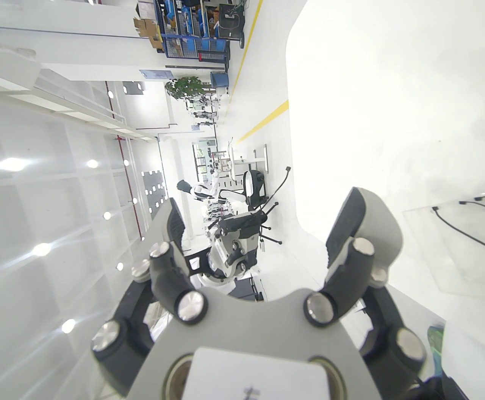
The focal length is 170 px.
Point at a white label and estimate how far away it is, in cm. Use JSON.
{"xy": [219, 374], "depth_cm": 4.1}
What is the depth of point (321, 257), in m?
1.679
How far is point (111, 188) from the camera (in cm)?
512.5
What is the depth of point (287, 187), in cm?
225.4
